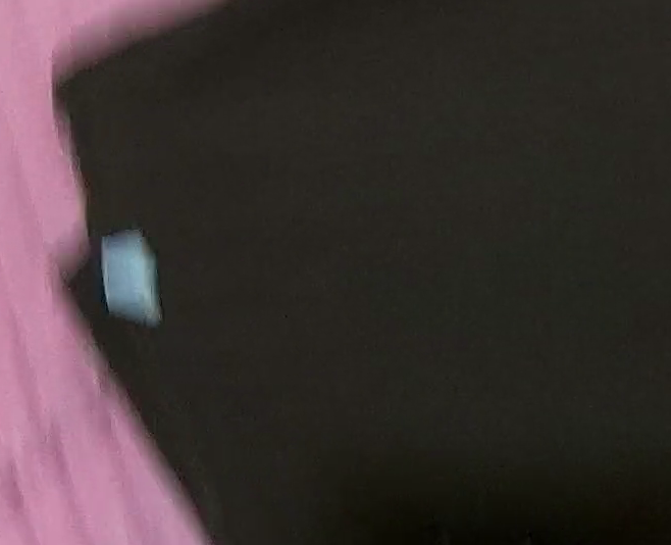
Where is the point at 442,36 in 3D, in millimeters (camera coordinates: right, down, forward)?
(26, -64, 197)

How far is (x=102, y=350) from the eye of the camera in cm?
18.1

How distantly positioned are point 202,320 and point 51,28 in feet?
0.39

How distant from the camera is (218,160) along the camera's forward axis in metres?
0.20

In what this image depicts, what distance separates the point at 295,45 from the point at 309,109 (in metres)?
0.02

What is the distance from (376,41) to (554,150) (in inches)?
2.26

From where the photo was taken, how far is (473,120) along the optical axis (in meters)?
0.18

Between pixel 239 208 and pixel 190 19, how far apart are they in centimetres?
6.6

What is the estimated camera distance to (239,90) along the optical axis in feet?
0.66

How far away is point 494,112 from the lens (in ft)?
0.61

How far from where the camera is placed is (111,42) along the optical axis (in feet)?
0.71

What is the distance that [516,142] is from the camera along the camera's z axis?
0.18m

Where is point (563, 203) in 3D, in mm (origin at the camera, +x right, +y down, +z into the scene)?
(52, -17, 173)

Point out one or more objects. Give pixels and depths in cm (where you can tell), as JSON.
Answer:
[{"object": "black garment", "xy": [655, 174]}, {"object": "small white label", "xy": [127, 277], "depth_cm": 18.8}]

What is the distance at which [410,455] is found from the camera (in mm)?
161
